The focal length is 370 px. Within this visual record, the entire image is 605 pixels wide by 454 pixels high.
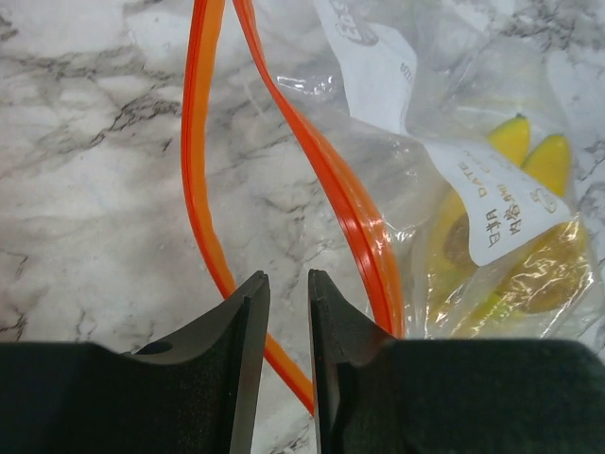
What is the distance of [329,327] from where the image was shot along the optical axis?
87 millimetres

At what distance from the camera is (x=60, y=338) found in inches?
6.77

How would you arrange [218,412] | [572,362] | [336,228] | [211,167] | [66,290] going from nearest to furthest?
[572,362] < [218,412] < [66,290] < [211,167] < [336,228]

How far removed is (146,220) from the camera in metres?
0.189

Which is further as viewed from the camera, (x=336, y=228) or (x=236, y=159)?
(x=336, y=228)

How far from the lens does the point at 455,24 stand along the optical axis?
0.937ft

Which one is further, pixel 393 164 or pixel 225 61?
pixel 393 164

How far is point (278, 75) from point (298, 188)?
0.227 feet

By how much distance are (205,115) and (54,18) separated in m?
0.080

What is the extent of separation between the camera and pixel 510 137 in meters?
0.263

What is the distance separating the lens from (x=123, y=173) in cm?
18.5

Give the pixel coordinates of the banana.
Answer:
[529, 275]

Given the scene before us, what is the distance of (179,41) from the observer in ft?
0.651

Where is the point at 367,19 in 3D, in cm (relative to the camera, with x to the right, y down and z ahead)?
(4.2, -14.5, 25.1)

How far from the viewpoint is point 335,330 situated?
84 mm

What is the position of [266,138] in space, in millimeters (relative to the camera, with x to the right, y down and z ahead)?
(-23, -55, 218)

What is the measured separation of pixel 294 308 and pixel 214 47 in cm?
15.5

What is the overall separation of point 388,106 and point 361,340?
215 mm
